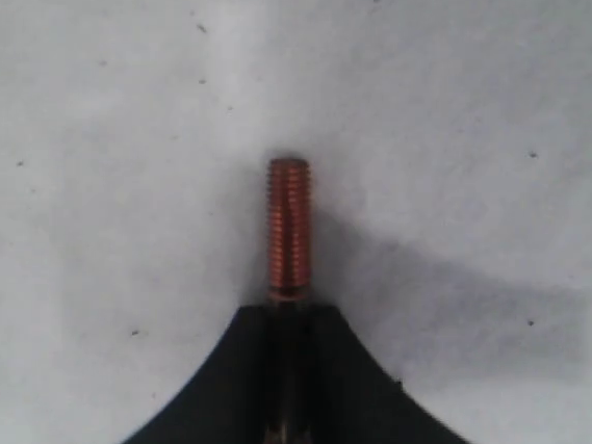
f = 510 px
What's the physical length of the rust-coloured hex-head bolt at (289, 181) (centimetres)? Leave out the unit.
3.1

